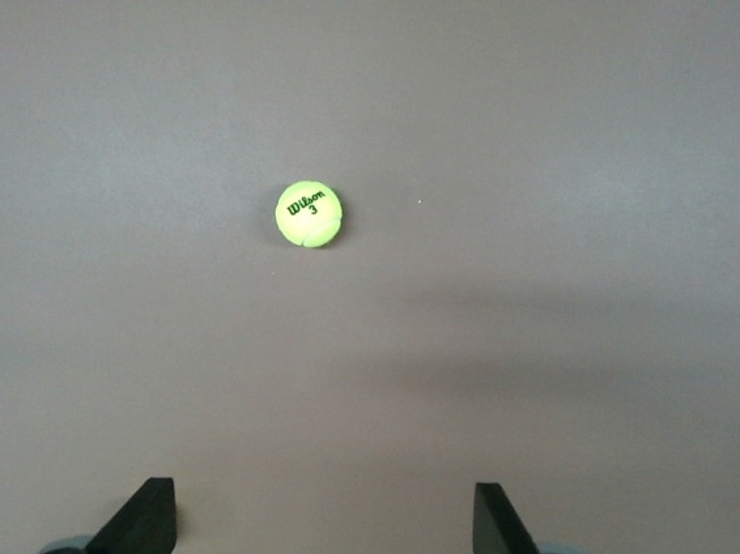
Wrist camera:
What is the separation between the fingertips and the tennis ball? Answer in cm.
38.6 cm
